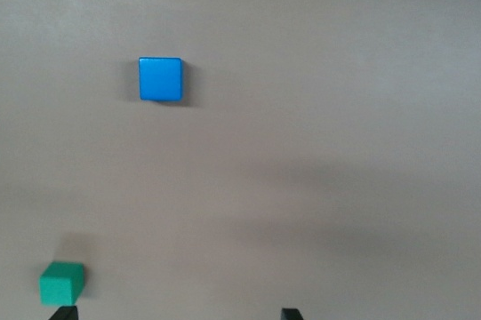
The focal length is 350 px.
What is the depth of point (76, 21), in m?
0.434
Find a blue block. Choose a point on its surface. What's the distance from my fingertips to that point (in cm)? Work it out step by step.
Where the fingertips would meet: at (183, 316), depth: about 16.4 cm
Blue block: at (159, 72), depth: about 43.0 cm
Forward = object depth - fingertip depth = 43.0 - 16.4 = 26.6 cm
Right of the fingertips: about -4.7 cm
Down from the fingertips: about -20.9 cm
Distance = sqrt(forward^2 + right^2 + down^2) = sqrt(26.6^2 + (-4.7)^2 + (-20.9)^2) = 34.2 cm
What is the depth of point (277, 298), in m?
0.565
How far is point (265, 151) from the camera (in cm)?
48.8
